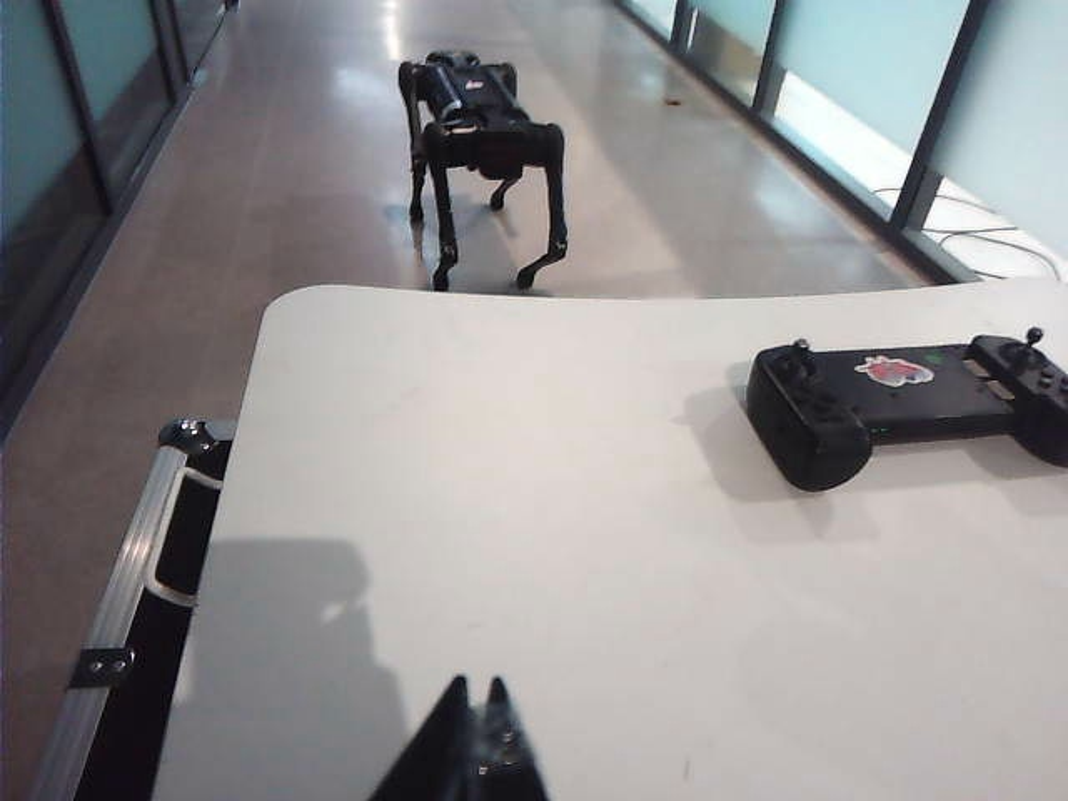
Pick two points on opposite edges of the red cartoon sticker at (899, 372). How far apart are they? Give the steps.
Real span ≈ 4.9 cm
Opposite edges: (857, 366), (931, 378)
Span in pixels = √((931 − 857)² + (378 − 366)²) = 75 px
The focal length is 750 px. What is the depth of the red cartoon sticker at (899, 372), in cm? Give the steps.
Distance = focal length × real span ÷ span in pixels = 750 × 4.9 ÷ 75 = 49.0 cm
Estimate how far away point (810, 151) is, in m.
2.773
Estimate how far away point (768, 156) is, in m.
2.860
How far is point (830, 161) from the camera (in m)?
2.694
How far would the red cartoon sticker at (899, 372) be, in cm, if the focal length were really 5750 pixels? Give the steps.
Distance = focal length × real span ÷ span in pixels = 5750 × 4.9 ÷ 75 = 375.7 cm
